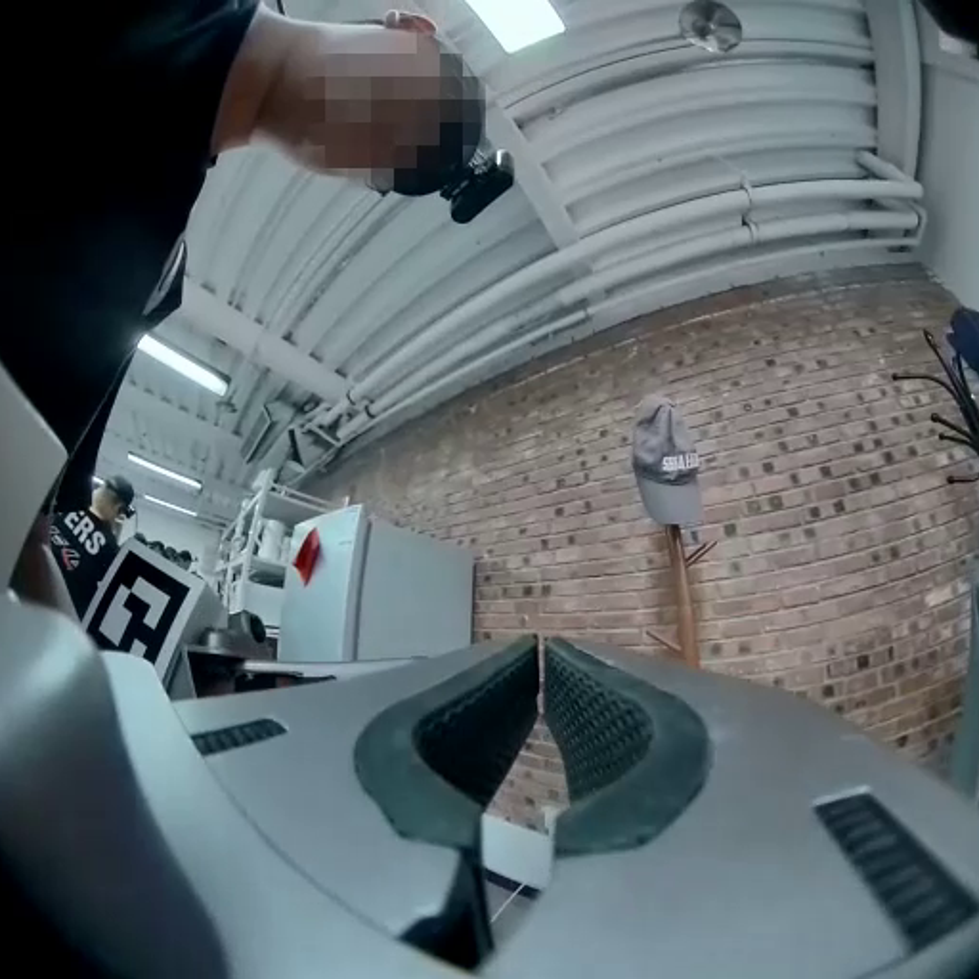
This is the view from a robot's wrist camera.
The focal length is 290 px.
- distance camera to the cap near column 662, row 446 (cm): 52.0
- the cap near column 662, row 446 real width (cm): 12.5
